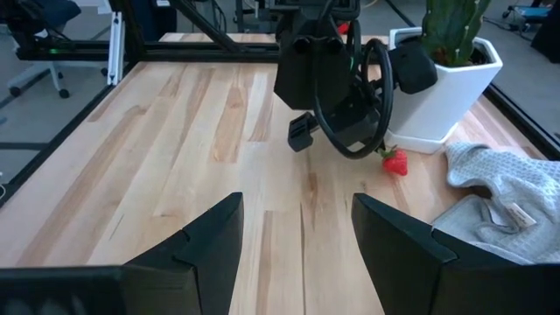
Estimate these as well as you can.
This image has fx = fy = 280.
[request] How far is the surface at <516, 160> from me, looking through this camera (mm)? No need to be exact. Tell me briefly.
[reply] 344 millimeters, roughly.
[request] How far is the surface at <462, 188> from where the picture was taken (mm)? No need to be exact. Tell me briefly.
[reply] 363 millimeters, roughly.
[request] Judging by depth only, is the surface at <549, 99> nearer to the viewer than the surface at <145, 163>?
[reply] No.
